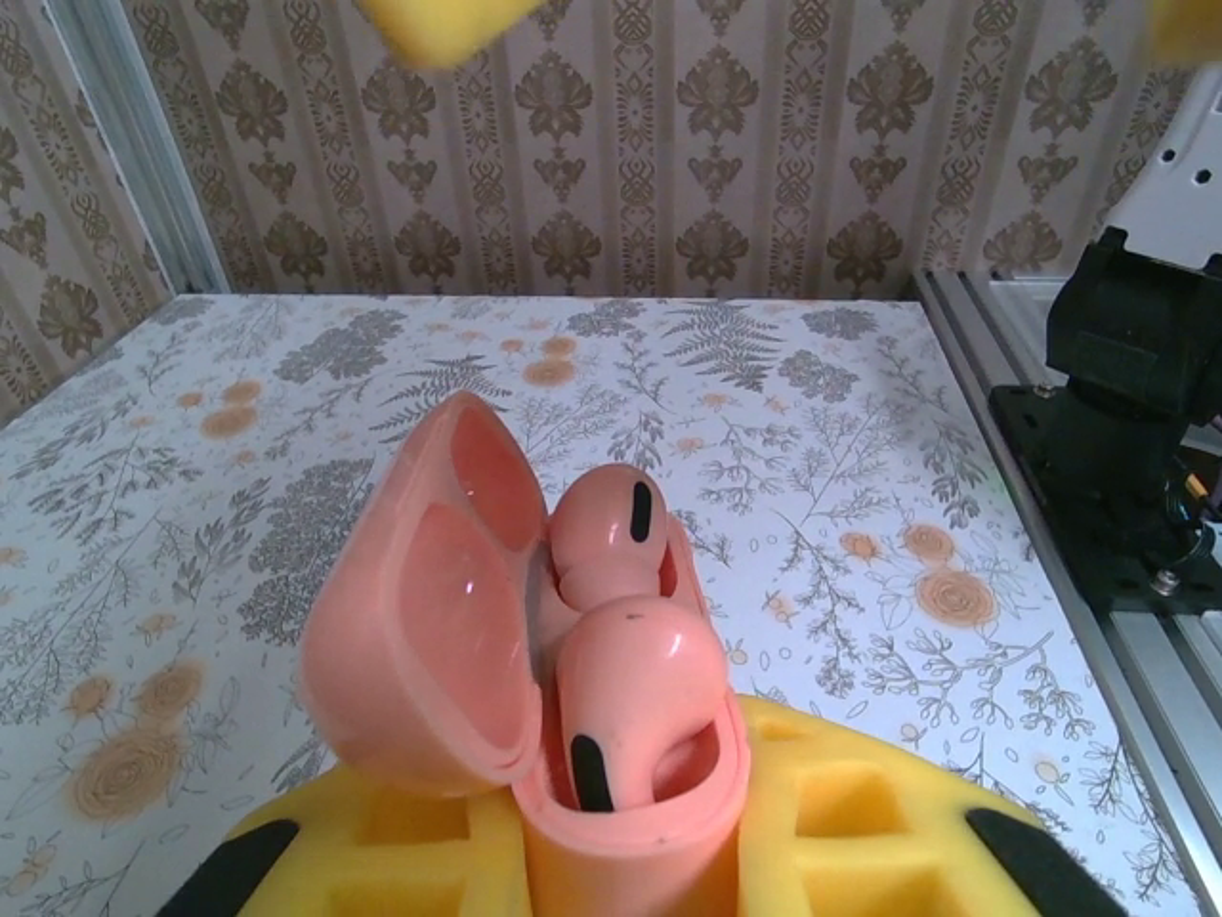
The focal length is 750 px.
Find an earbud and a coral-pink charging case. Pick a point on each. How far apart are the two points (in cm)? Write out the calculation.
Earbud: at (642, 677), depth ≈ 6.9 cm
Coral-pink charging case: at (440, 621), depth ≈ 6.3 cm
Offset across the image ≈ 1.9 cm
Depth offset = 6.9 − 6.3 = 0.6 cm
Distance = √(offset across the image² + depth offset²) = √(1.9² + 0.6²) = 2.0 cm
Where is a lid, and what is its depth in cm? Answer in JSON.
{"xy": [417, 682], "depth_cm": 5.8}
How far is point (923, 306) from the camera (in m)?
0.64
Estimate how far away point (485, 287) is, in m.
0.76
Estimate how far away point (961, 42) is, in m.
0.58
